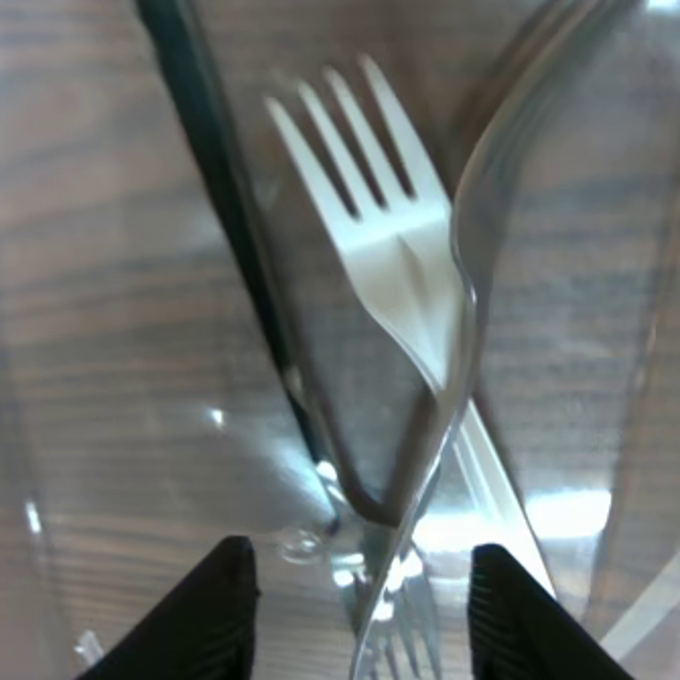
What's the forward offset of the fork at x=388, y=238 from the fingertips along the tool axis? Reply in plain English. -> Along where the gripper points, the separation between its tips and the fork at x=388, y=238 is 2.8 inches.
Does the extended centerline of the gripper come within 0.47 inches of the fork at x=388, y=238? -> no
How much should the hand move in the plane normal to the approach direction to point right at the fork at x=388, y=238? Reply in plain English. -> In the gripper frame, pointing the fingers straight at the fork at x=388, y=238 calls for a shift of 0.2 inches right and 1.1 inches up.
